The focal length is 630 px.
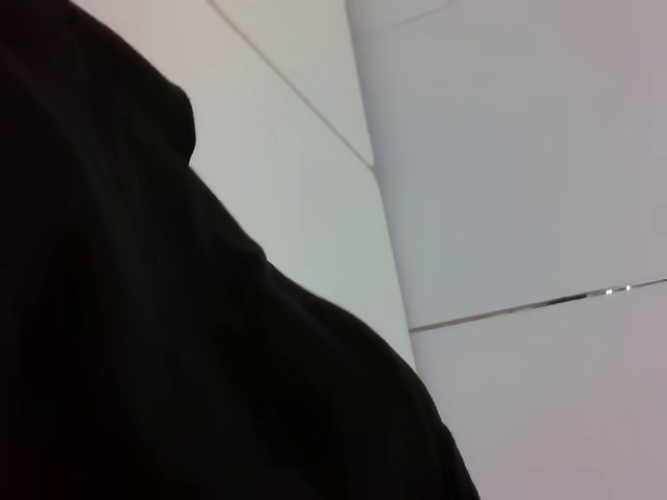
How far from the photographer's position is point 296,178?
0.46 meters

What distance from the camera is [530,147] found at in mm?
640

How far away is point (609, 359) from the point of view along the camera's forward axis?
1.958 feet

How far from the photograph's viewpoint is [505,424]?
2.054 feet

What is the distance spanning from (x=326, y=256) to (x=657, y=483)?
374 millimetres

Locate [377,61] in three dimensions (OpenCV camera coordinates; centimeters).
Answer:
(5.7, -21.4, 71.2)

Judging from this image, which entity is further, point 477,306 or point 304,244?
point 477,306

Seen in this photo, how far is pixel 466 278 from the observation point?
653 mm

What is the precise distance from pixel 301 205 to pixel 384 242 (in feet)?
0.72

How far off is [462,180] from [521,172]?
59 millimetres

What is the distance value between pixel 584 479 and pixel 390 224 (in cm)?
31.1

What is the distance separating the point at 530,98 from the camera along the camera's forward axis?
64.4cm

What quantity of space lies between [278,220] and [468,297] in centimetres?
30.4

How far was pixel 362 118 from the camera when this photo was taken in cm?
68.8

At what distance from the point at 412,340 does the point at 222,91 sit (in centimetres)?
37.5

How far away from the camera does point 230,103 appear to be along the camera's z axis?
15.12 inches

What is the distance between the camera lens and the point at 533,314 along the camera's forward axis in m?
0.62

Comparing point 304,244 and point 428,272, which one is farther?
point 428,272

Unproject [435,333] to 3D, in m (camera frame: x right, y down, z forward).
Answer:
(0.113, 0.084, 0.660)

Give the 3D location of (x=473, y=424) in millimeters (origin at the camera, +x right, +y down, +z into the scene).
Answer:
(147, 171, 637)
